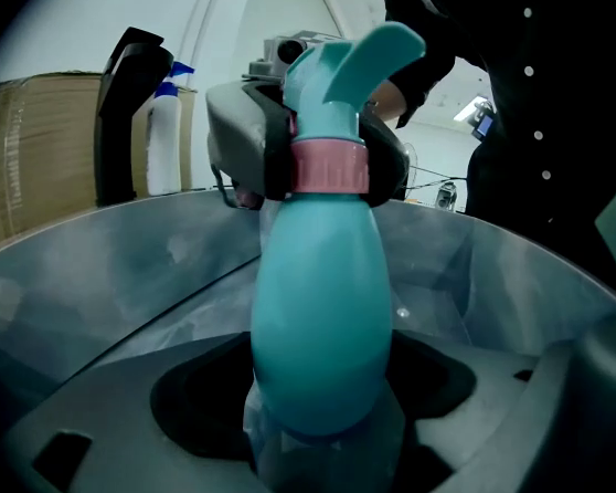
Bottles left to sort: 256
Q1. I'd like the distance from the camera to the teal spray bottle at <321, 301>.
A1. Roughly 53 millimetres

Q2. For this image, determine the depth of the spot at <423, 208>.
A2. Roughly 200 millimetres

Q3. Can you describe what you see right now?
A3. I see a teal and pink spray bottle held upright between gripper parts, with a brown box and a white bottle behind on the left and a person in a dark buttoned shirt on the right.

Q4. Please report the distance between the lens and the spot at <186, 180>.
A4. Roughly 275 millimetres

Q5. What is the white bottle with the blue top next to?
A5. It is next to a black upright object.

Q6. What's the straight distance from the pink collar at <327, 169> over to the teal spray bottle at <321, 301>?
A6. Roughly 44 millimetres

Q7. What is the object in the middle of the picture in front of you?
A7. It is a teal spray bottle with a pink collar.

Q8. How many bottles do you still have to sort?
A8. I still have 256 bottles to sort.

